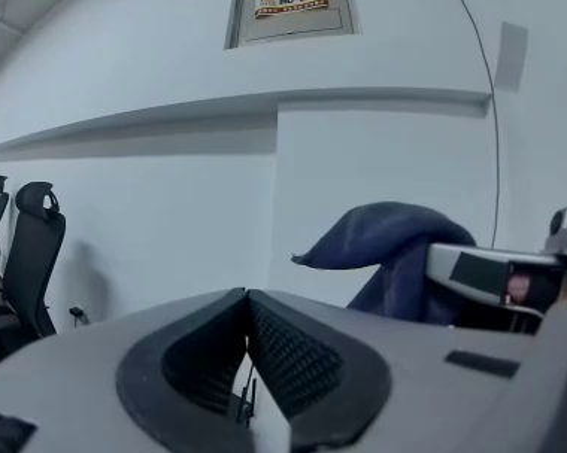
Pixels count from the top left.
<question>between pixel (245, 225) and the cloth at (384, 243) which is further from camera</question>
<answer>pixel (245, 225)</answer>
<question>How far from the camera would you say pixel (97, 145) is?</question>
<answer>95.4 centimeters</answer>
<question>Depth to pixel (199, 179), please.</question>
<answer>84.3 centimeters</answer>
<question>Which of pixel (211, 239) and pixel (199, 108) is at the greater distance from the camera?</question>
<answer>pixel (211, 239)</answer>
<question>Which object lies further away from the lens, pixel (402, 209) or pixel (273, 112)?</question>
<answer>pixel (273, 112)</answer>
